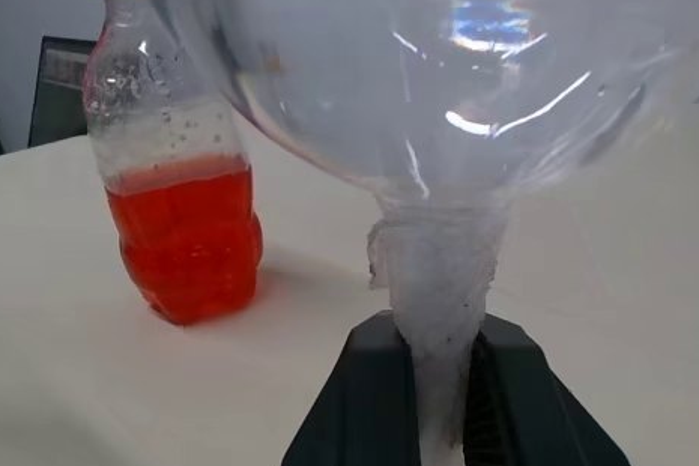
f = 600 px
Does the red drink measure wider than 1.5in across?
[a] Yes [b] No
[a] Yes
